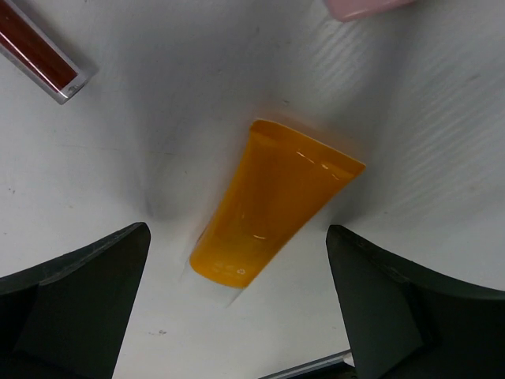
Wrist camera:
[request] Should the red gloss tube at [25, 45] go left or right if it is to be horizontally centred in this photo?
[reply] right
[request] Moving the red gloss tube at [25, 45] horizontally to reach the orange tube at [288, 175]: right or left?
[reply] right
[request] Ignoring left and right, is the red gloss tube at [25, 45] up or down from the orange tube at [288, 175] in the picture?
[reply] up
